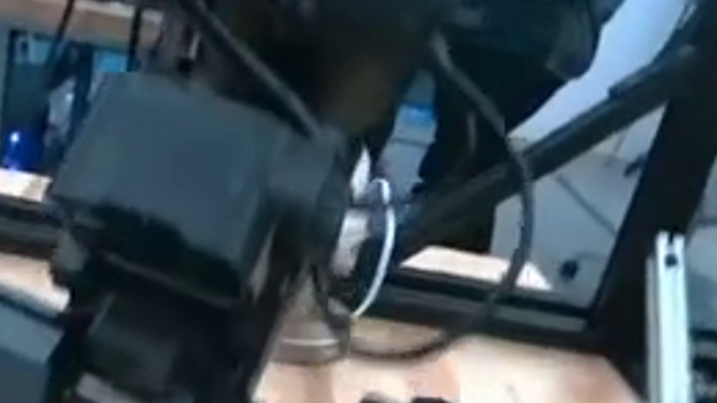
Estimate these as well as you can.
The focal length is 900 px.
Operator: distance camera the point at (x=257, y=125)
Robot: 7.5 inches
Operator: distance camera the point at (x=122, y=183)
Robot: 7.1 inches
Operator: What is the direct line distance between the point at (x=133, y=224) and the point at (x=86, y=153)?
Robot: 0.7 inches
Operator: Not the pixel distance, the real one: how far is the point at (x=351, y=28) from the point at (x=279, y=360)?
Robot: 15.8 inches
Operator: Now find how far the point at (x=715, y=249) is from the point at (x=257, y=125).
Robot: 135.7 inches
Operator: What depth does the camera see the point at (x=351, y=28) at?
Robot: 8.6 inches
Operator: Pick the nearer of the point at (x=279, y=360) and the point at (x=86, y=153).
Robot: the point at (x=86, y=153)
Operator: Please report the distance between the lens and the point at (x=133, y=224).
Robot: 7.2 inches
